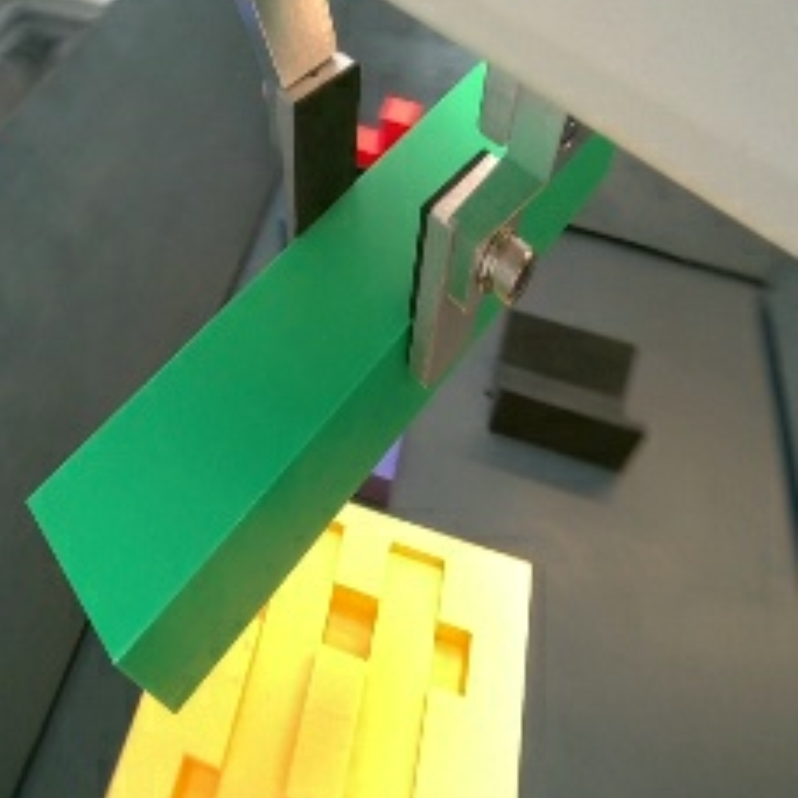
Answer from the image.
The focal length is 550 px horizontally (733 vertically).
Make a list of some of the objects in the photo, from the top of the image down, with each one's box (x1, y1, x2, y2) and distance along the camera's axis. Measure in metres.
- red block: [378, 98, 424, 150]; 0.540 m
- red block: [357, 126, 385, 168]; 0.574 m
- black plastic block: [490, 312, 644, 469]; 0.509 m
- purple block: [357, 441, 402, 508]; 0.444 m

